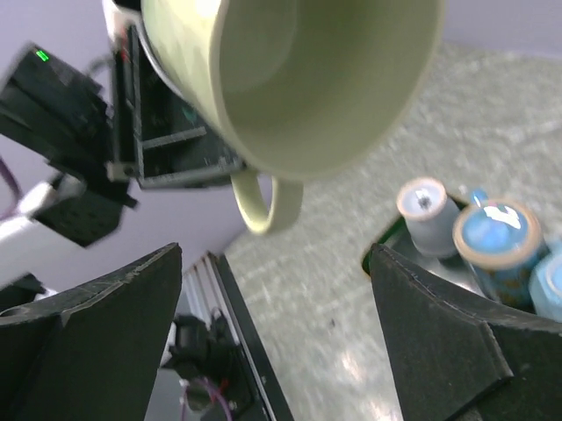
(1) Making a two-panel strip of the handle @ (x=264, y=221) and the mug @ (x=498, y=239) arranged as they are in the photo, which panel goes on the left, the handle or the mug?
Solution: The handle.
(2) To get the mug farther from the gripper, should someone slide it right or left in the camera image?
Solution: Right.
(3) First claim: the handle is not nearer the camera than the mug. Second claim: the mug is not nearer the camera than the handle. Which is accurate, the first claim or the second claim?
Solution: The second claim.
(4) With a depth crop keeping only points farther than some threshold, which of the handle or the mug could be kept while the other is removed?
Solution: The mug.
